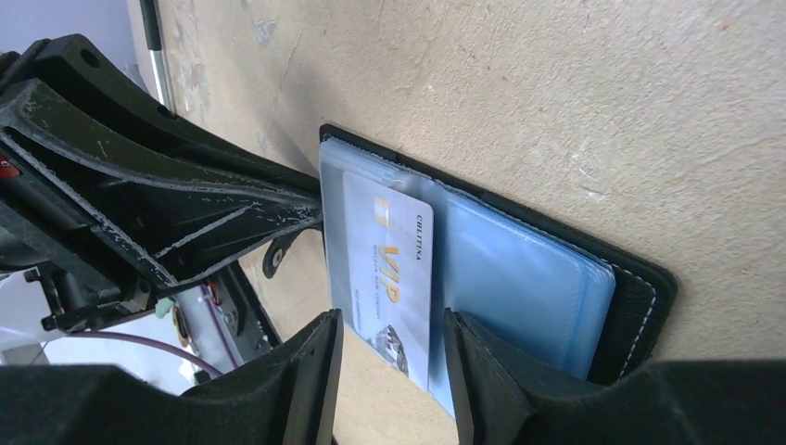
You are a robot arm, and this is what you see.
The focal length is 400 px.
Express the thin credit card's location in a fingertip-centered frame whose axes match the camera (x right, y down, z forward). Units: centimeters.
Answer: (-0.2, -3.9, 0.9)
